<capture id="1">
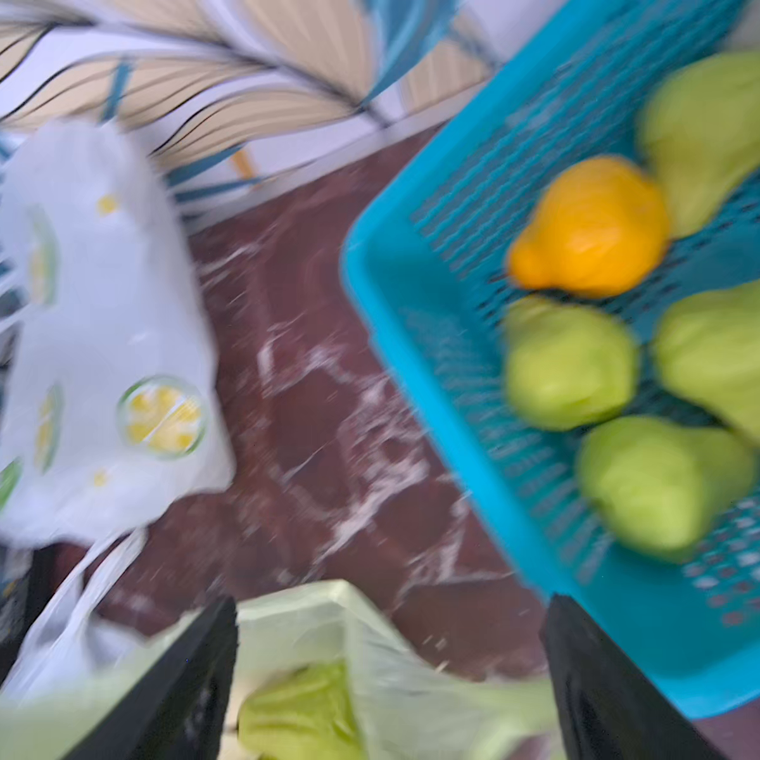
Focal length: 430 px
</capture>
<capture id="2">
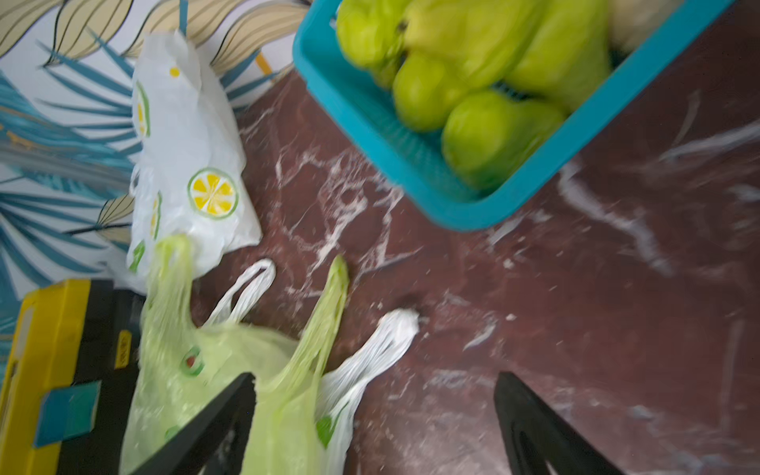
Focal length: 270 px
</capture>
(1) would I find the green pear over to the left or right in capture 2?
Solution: right
